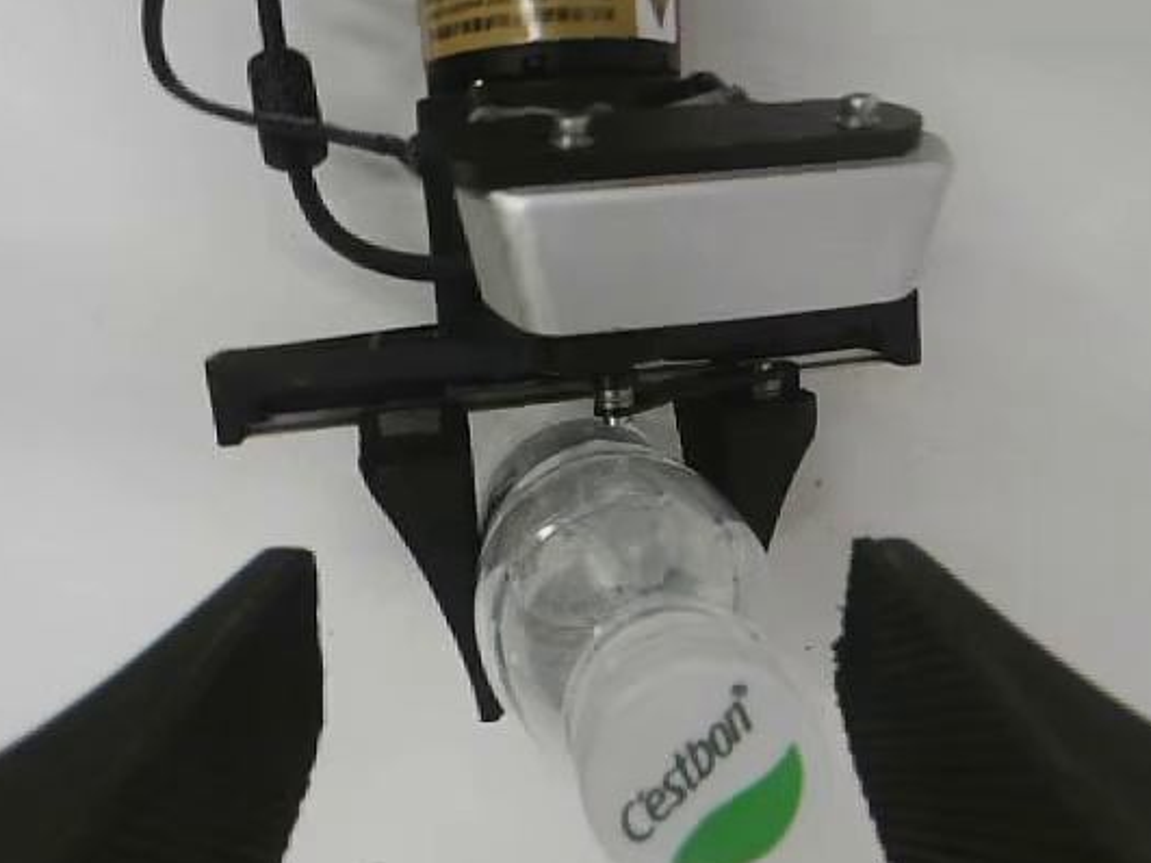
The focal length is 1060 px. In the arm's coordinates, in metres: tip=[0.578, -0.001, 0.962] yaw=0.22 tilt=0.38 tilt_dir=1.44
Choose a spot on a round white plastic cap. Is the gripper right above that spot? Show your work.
Round white plastic cap: pixel (694, 773)
Going straight down, the gripper lands at: (524, 509)
Gap right in the image ≈ 0.013 m
Gap up in the image ≈ -0.019 m
Image right, in the arm's axes = (cos(yaw), sin(yaw)) = (cos(0.22), sin(0.22)) = (0.976, 0.218)
Image up, in the arm's axes = (-sin(yaw), cos(yaw)) = (-0.218, 0.976)
Move = gap right × image right + gap up × image up = 0.013 × (0.976, 0.218) + (-0.019) × (-0.218, 0.976) = (0.017, -0.016) m
Goal = tip + move = (0.578, -0.001) + (0.017, -0.016) = (0.595, -0.017) m
Length of the move = √(0.017² + (-0.016)²) = 0.023 m
Lined up (within 0.02 m)? 0.023 ≥ 0.02, so no
